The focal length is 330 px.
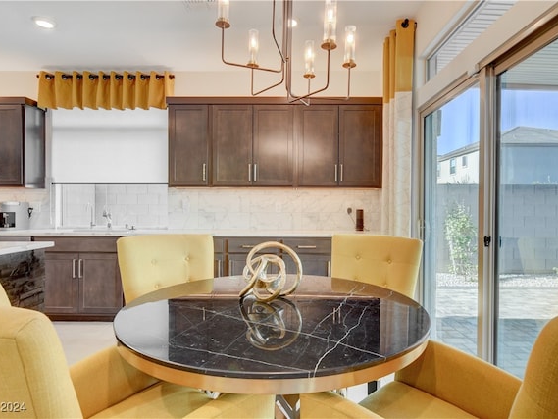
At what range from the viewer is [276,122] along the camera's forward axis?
3554 millimetres

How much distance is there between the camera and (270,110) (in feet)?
11.6

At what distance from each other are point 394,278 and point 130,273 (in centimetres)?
139

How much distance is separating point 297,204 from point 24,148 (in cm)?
307

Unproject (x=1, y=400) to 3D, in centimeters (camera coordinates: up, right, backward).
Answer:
(-31, -45, -54)

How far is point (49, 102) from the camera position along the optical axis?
12.4 ft

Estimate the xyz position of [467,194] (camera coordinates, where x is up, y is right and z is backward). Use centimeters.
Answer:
(10, 131, -227)

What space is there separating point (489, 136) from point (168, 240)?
200 cm

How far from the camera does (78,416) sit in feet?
1.95

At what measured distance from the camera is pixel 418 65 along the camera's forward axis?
2884mm

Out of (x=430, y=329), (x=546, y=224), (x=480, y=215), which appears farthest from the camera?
(x=480, y=215)

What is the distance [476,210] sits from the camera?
214 cm

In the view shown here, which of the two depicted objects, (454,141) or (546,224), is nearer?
(546,224)

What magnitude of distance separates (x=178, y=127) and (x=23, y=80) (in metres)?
2.08

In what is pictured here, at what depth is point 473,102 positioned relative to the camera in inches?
86.5

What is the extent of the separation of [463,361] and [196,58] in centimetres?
360

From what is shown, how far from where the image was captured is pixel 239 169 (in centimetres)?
357

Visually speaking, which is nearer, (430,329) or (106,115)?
(430,329)

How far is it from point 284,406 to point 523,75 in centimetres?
201

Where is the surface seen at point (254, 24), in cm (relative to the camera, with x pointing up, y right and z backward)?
(163, -21, -290)

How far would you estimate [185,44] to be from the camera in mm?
3281

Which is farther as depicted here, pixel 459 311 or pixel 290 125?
pixel 290 125

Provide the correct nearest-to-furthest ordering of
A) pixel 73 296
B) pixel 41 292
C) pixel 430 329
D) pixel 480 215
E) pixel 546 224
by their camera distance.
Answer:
pixel 430 329, pixel 546 224, pixel 480 215, pixel 41 292, pixel 73 296
